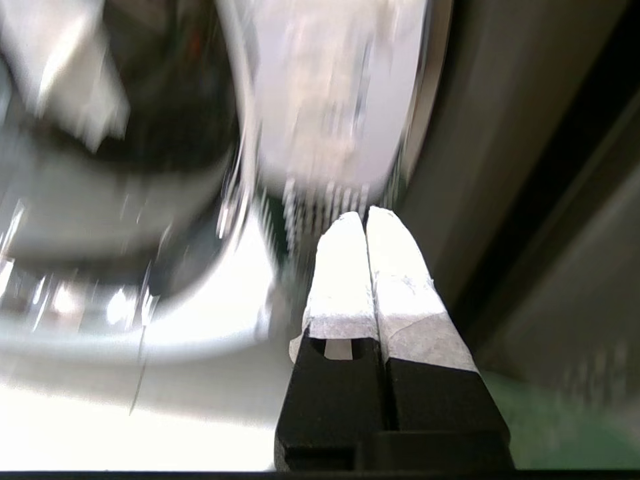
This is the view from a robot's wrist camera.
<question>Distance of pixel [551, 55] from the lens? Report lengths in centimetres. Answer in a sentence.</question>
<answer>Measured from the camera, pixel [551, 55] is 18.6 cm away.</answer>
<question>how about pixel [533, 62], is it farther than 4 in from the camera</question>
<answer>Yes.</answer>
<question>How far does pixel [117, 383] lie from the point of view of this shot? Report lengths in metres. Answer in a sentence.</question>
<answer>Pixel [117, 383] appears at a camera distance of 0.611 m.</answer>
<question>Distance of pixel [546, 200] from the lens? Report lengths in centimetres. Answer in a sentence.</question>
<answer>Along the camera's viewing axis, pixel [546, 200] is 23.4 cm out.</answer>
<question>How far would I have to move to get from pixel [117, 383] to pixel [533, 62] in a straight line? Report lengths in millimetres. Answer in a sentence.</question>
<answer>The real-world distance between pixel [117, 383] and pixel [533, 62] is approximately 633 mm.</answer>
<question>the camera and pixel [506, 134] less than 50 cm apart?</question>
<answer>Yes.</answer>
